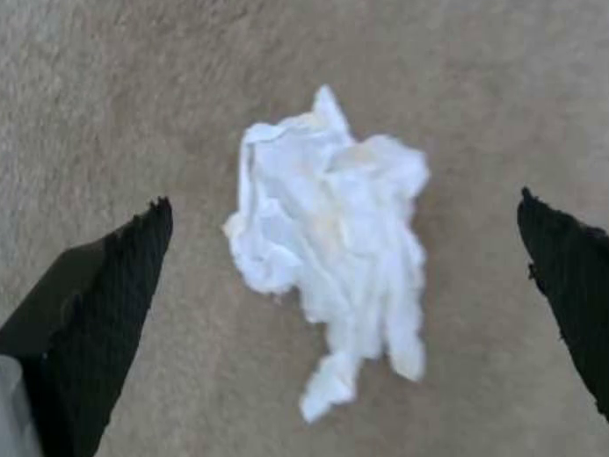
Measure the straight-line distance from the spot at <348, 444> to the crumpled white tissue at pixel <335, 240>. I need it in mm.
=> I'd say 73 mm.
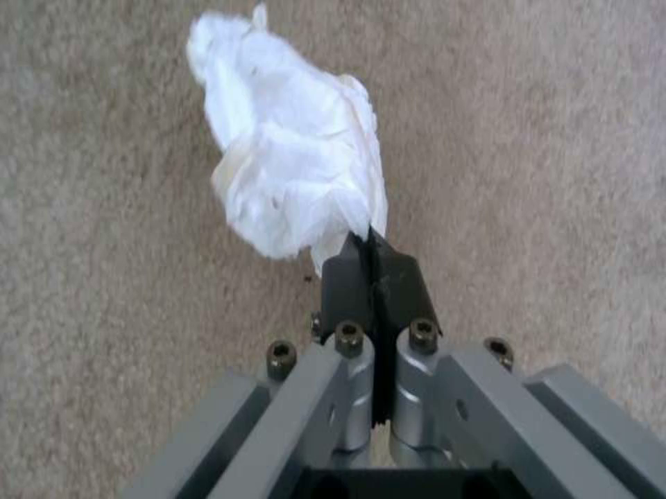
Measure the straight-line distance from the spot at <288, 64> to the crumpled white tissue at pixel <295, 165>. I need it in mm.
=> I'd say 33 mm.
